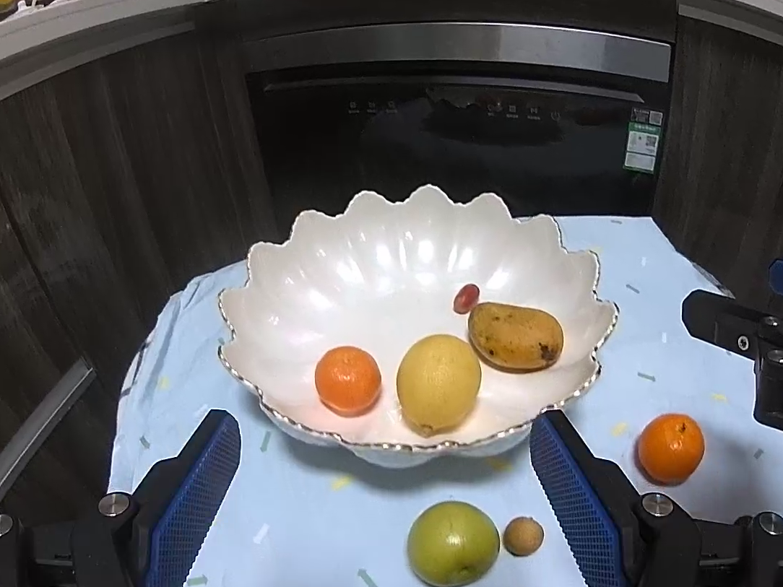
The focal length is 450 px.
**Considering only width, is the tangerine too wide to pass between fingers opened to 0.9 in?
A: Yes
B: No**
A

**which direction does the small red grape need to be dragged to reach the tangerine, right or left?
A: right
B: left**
B

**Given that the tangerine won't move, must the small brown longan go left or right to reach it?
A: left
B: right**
A

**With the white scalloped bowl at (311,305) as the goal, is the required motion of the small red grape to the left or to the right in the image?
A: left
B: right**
A

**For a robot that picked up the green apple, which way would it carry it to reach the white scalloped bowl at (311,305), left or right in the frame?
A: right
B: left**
B

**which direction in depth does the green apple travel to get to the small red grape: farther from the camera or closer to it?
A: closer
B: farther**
B

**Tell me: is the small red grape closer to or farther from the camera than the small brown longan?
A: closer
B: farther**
B

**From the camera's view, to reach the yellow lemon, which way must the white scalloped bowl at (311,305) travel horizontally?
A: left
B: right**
B

